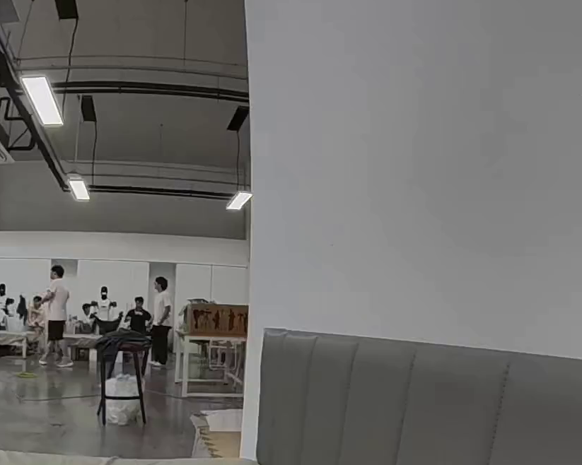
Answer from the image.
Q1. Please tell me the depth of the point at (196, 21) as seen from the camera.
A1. 5.58 m.

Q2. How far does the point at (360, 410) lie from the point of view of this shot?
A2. 0.60 m.

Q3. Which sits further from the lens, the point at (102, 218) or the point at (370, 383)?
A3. The point at (102, 218).

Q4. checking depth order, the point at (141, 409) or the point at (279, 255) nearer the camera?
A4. The point at (279, 255).

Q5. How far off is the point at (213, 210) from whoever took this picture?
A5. 8.12 m.

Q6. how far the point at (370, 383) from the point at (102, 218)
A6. 7.54 m.

